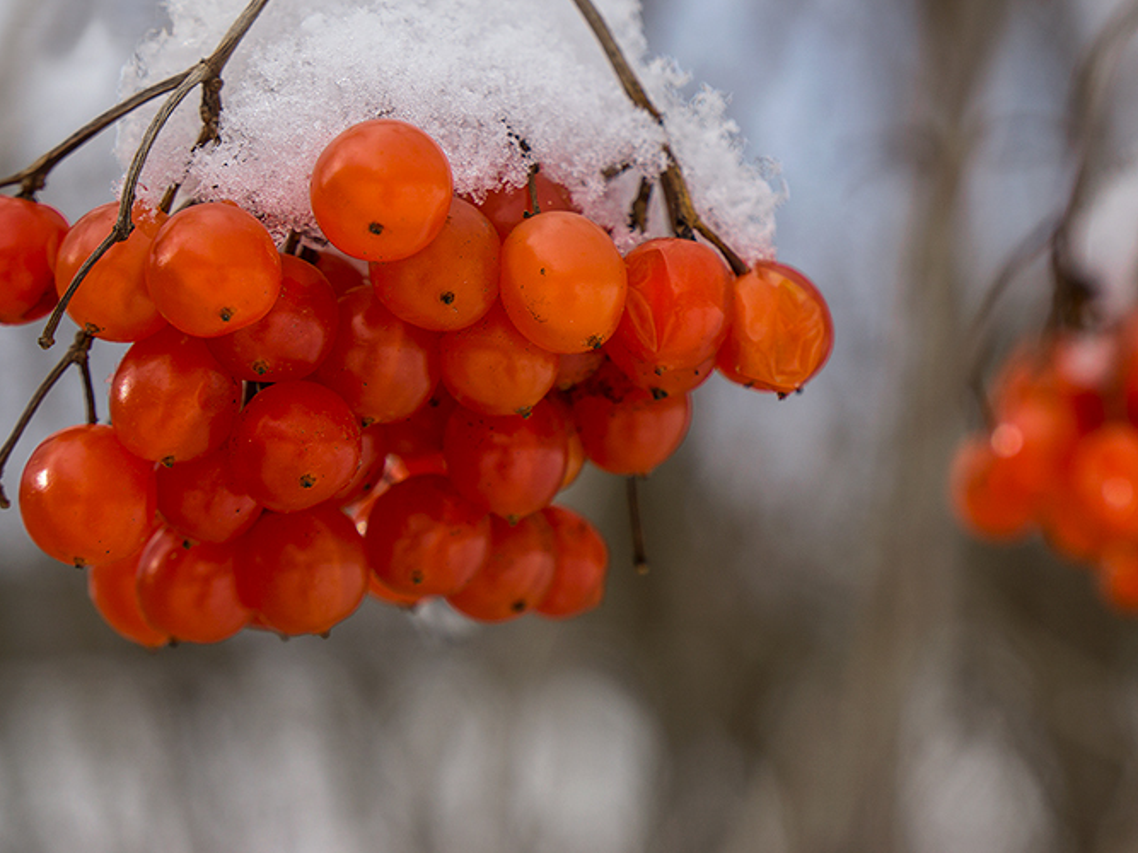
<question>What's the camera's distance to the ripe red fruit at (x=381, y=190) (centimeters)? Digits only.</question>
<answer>7.8</answer>
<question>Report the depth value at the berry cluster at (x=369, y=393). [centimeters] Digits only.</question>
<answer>8.5</answer>
